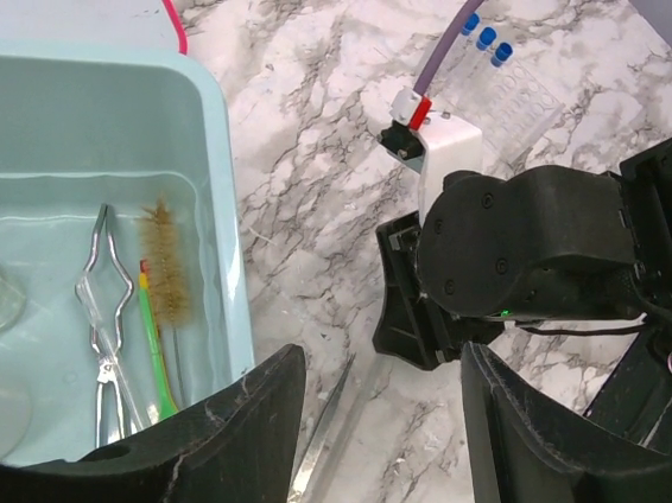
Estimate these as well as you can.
which direction does the brown bristle brush seen at x=159, y=231 need to be dragged to reach the teal bin seen at x=55, y=129, right or left?
1: right 2: left
2: left
In image coordinates, must the teal bin seen at x=55, y=129 move up or down to reach the brown bristle brush seen at x=159, y=231?
1: up 2: down
2: down
